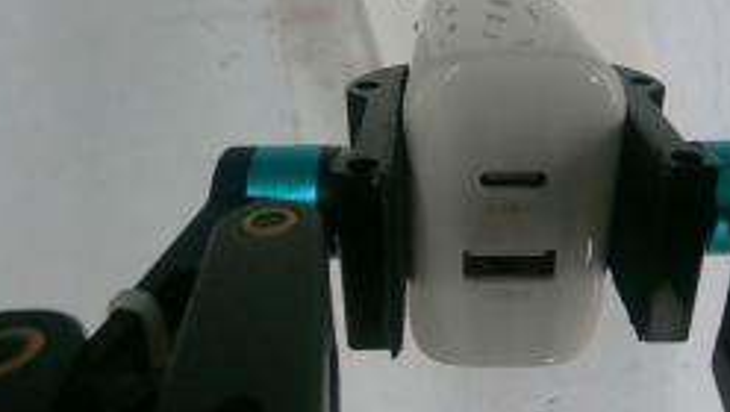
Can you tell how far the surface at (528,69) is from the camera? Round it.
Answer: It's about 3 inches away.
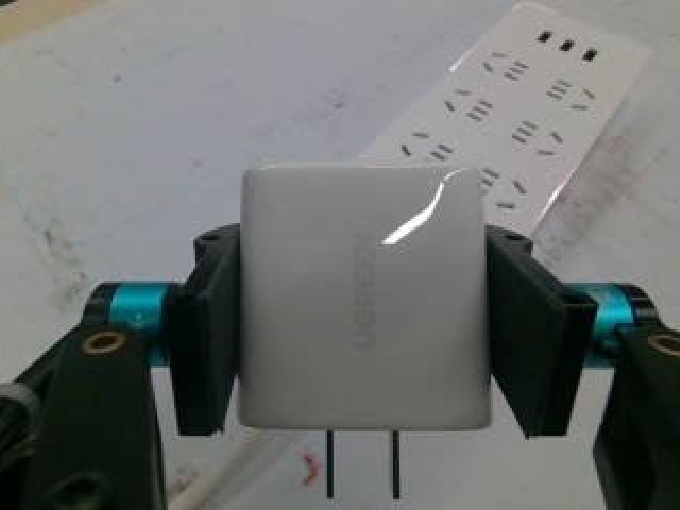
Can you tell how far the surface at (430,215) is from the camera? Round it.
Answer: It's about 4 inches away.
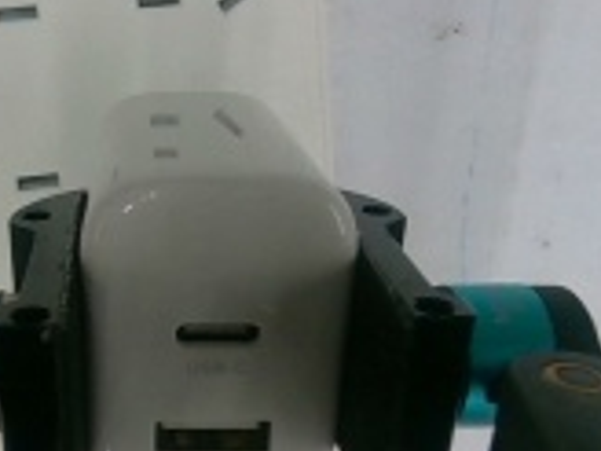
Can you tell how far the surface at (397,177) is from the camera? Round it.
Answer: It's about 8 inches away.
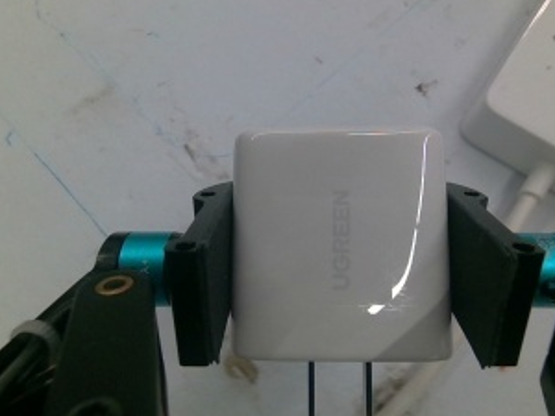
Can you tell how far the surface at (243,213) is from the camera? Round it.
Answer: It's about 4 inches away.
